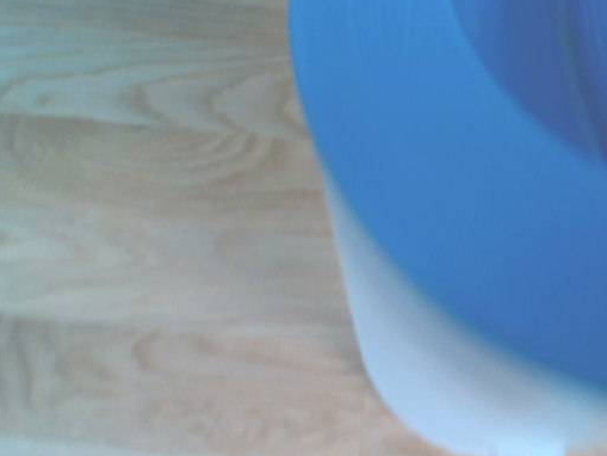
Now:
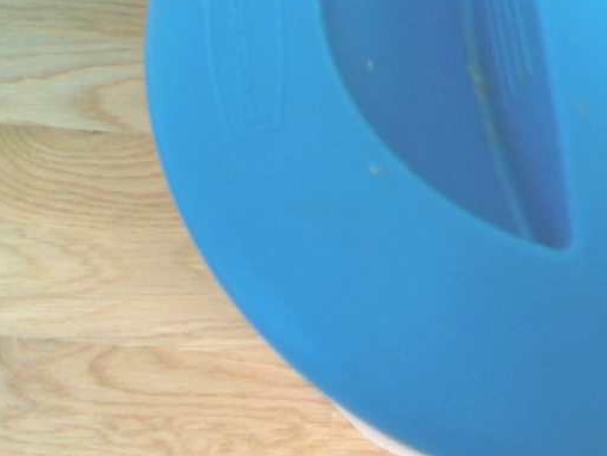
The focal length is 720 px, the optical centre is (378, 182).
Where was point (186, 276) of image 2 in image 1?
[227, 266]
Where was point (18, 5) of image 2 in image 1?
[69, 5]
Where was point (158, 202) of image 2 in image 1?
[201, 194]
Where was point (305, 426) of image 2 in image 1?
[339, 413]
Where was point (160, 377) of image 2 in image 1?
[201, 363]
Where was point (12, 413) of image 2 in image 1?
[57, 394]
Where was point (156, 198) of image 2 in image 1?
[200, 191]
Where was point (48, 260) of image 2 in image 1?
[94, 248]
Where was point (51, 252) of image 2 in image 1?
[98, 240]
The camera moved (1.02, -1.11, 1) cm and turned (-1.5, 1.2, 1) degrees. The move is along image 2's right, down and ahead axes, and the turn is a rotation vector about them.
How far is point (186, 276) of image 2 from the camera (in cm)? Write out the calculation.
Match in image 1: (227, 266)
Lens distortion: small
Without the rotation = (227, 266) rotated by (1.5, -1.2, -1) degrees = (213, 250)
Shift in x = 213 - 186 = 27 px
Pixels from centre = 213 - 378 = -165 px
Depth = (focal length * move right - pixels from centre * move ahead) / shift = (720 * 1.02 - (-165) * 1) / 27 = (734.4 - (-165)) / 27 = 899.4 / 27 = 33.3 cm
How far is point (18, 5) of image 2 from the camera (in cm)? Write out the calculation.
Match in image 1: (69, 5)
Lens distortion: small
Without the rotation = (69, 5) rotated by (1.5, -1.2, -1) degrees = (46, -11)
Shift in x = 46 - 18 = 28 px
Pixels from centre = 46 - 378 = -332 px
Depth = (focal length * move right - pixels from centre * move ahead) / shift = (720 * 1.02 - (-332) * 1) / 28 = (734.4 - (-332)) / 28 = 1066.4 / 28 = 38.1 cm
